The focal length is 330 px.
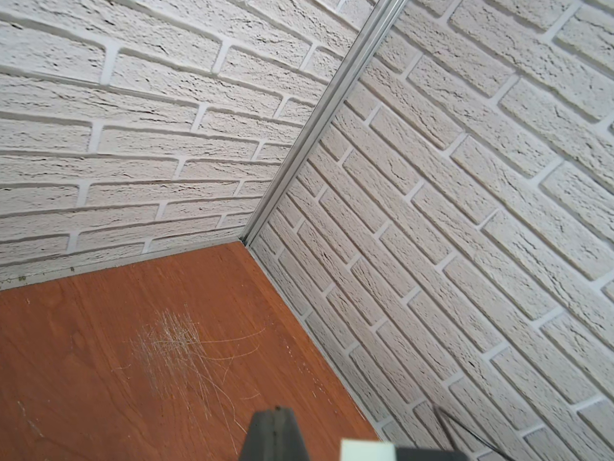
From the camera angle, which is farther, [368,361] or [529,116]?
[368,361]

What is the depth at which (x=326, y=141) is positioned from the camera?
71.7 cm

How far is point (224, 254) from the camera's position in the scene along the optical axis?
2.458ft

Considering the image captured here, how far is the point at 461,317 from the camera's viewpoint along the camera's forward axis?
60.0 cm

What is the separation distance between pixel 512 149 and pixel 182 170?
529 mm

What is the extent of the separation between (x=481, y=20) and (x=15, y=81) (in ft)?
2.068

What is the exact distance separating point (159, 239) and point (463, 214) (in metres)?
0.562

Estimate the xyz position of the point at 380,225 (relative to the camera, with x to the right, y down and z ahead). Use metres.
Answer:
(0.140, -0.008, 0.666)

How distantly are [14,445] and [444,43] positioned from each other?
794 millimetres

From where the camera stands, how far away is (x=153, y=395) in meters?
0.462

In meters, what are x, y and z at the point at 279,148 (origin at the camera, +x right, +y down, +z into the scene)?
(-0.064, -0.165, 0.709)

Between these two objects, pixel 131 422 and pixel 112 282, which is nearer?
pixel 131 422

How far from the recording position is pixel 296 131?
0.713 m

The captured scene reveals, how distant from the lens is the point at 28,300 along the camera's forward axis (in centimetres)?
44.5

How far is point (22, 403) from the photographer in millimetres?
367

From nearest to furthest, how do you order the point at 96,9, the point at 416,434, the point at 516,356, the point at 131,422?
the point at 96,9 < the point at 131,422 < the point at 516,356 < the point at 416,434

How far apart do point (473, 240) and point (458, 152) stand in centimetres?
13.8

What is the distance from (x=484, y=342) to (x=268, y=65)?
558 millimetres

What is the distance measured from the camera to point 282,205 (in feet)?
2.632

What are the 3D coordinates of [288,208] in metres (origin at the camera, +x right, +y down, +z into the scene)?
(-0.049, -0.050, 0.793)

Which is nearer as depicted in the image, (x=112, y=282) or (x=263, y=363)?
(x=112, y=282)

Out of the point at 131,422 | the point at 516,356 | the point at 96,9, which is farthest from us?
the point at 516,356

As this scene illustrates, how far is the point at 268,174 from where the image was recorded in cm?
75.2
